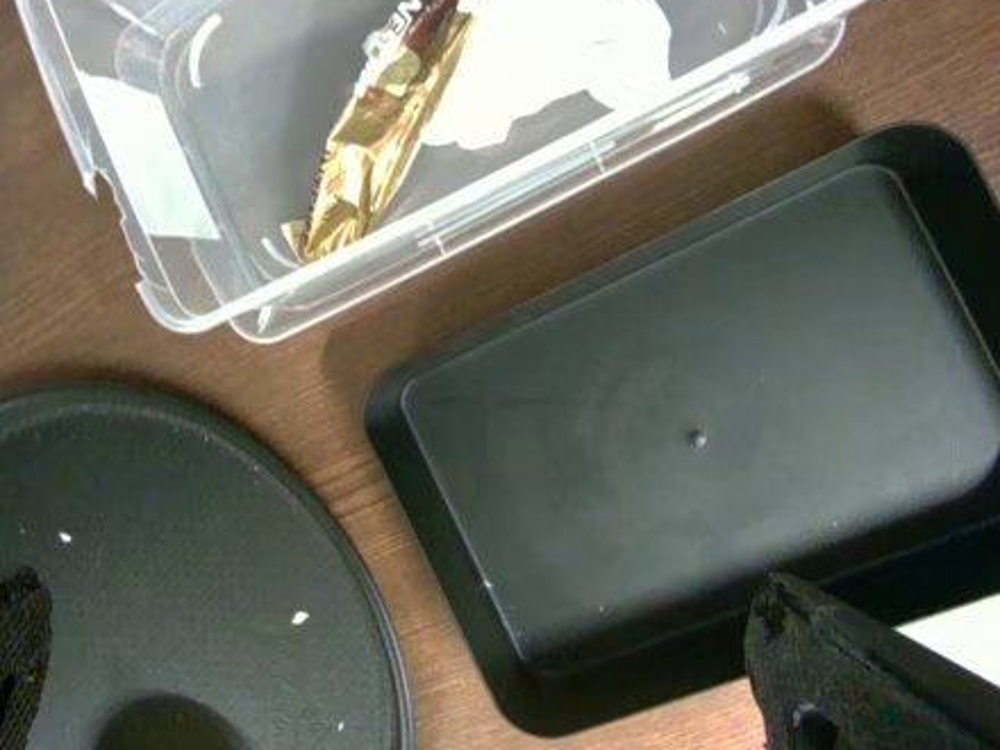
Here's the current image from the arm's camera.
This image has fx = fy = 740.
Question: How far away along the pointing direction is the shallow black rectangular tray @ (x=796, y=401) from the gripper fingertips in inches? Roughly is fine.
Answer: 9

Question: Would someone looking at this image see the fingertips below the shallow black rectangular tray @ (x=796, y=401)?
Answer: yes

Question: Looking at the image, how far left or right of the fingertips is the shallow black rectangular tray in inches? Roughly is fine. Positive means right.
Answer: +7

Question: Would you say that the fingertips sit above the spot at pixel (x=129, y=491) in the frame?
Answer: no

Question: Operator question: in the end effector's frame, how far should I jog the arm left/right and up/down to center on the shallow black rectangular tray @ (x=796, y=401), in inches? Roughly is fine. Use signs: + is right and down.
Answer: (+7, +4)

